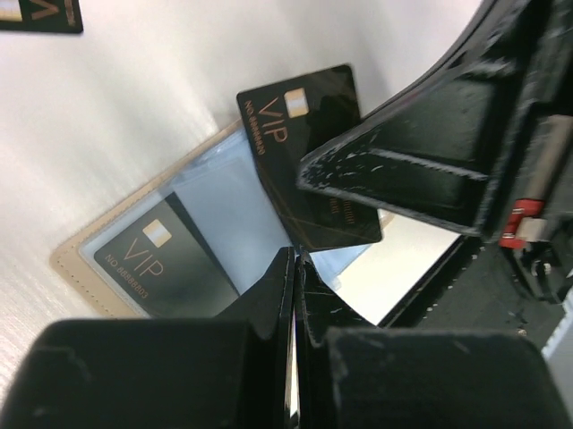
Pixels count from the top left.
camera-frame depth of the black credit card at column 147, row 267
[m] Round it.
Roughly 0.16 m from the viewpoint.

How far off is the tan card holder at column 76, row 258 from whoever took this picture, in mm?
About 153 mm from the camera.

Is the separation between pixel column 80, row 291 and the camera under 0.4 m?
yes

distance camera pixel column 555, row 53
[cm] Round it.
The camera is 11 cm from pixel column 555, row 53.

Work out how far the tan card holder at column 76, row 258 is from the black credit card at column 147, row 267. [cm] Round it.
~3 cm

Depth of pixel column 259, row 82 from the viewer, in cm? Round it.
19 cm, roughly.

